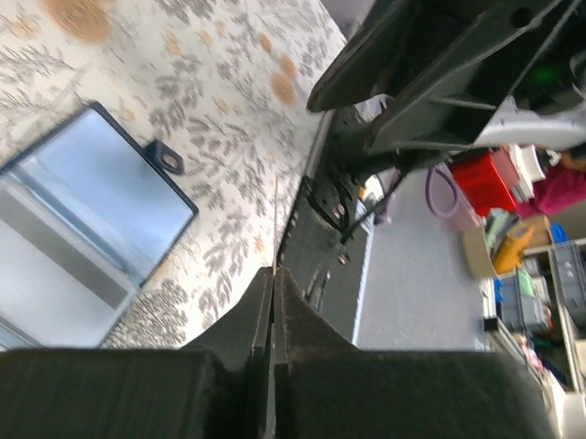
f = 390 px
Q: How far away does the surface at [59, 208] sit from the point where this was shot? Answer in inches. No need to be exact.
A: about 8 inches
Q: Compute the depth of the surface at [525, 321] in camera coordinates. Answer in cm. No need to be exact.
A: about 368 centimetres
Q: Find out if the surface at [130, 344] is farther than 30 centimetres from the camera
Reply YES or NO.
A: NO
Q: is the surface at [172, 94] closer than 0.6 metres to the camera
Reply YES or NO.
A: YES
